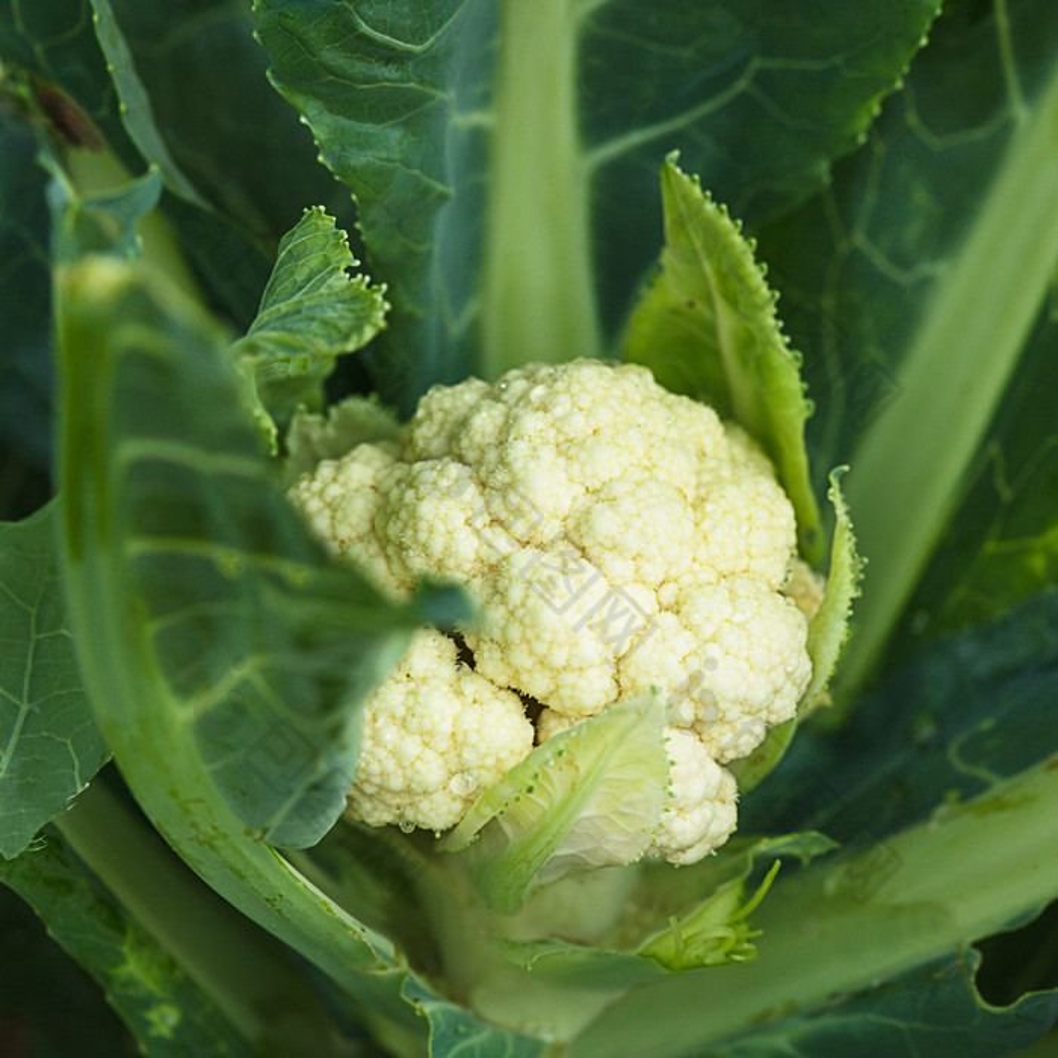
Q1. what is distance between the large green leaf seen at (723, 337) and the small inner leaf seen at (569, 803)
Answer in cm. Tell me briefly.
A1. Around 12.9 centimeters, point to point.

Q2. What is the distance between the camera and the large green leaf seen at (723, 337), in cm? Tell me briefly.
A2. Approximately 42.5 centimeters.

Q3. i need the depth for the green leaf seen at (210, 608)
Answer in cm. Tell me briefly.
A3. Around 30.6 centimeters.

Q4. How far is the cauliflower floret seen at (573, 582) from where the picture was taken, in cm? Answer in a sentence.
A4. That's 38.2 centimeters.

